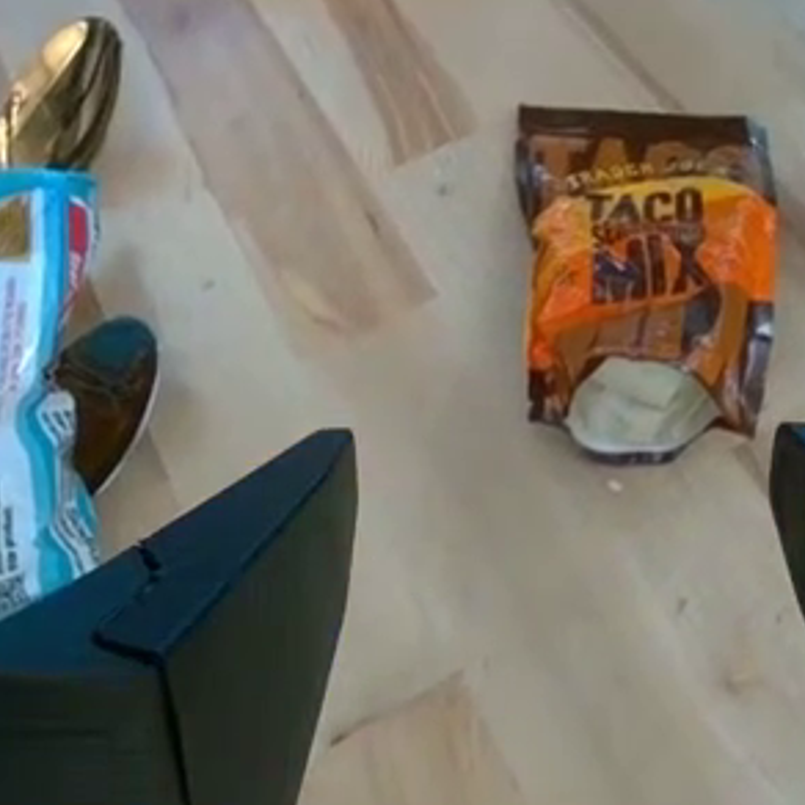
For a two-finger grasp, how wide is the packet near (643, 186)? 63 mm.
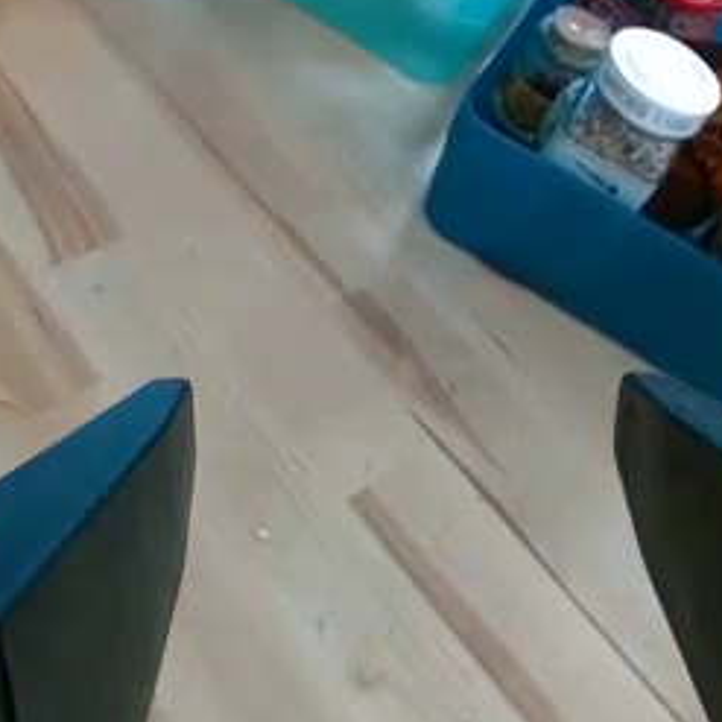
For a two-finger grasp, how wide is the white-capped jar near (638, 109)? 40 mm.
